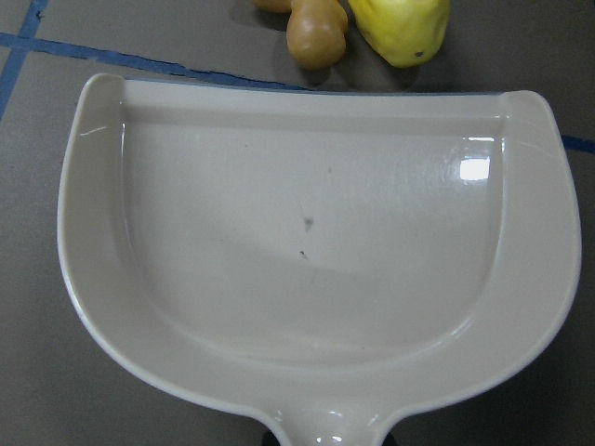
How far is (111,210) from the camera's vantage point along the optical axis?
0.740 feet

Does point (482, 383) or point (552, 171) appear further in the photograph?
point (552, 171)

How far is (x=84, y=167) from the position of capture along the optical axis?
0.221m

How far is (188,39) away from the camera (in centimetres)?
28.3

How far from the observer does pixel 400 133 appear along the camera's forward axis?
24.2 centimetres

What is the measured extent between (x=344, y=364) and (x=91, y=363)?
0.416 feet

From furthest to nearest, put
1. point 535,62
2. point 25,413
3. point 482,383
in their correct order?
point 535,62 → point 25,413 → point 482,383

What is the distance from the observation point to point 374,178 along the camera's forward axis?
0.777ft

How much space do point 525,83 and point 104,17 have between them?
0.946ft

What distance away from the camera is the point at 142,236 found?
0.227 m

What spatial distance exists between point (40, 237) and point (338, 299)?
16.3 centimetres

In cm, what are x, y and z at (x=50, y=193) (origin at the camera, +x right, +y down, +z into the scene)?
(-13.8, -1.8, 24.1)

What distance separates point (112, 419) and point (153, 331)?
5.3 centimetres

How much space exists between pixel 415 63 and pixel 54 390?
0.276m

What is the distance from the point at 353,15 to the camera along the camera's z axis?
0.979 feet

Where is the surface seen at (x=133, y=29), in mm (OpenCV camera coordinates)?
(-107, -128, 280)

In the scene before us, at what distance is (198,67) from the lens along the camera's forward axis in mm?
277

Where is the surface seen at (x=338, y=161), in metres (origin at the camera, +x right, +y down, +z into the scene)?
(0.023, -0.036, 0.239)

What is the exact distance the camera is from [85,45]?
27.2 centimetres

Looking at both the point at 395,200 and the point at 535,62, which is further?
the point at 535,62

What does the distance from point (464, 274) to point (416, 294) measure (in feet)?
0.093

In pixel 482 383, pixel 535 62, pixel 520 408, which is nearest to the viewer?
pixel 482 383
